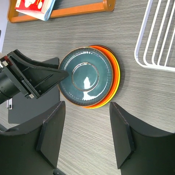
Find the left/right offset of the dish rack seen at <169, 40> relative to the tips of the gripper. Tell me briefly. Estimate: 16.1 cm right.
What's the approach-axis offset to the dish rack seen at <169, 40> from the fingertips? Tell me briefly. 17.1 cm or so.
